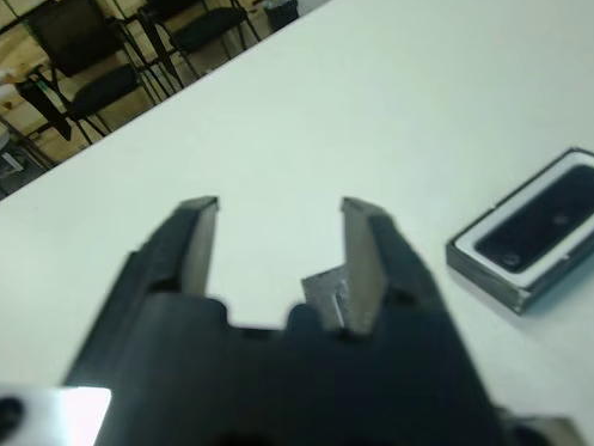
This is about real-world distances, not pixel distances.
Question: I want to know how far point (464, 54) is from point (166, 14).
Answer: 237.3 centimetres

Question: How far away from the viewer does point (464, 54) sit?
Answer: 38.0 centimetres

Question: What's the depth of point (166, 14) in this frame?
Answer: 221.6 centimetres

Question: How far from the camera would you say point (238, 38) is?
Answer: 251.5 centimetres

